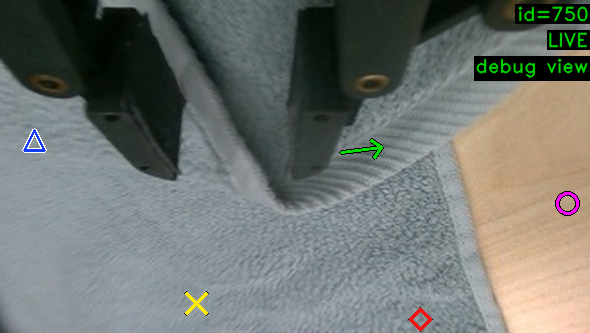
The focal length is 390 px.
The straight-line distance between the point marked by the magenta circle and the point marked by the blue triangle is 20.9 cm.
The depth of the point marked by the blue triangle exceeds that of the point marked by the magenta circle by 3.9 cm.
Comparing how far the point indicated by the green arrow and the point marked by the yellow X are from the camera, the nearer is the point indicated by the green arrow.
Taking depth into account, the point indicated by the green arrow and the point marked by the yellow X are 13.7 cm apart.
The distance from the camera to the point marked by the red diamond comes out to 16.6 cm.
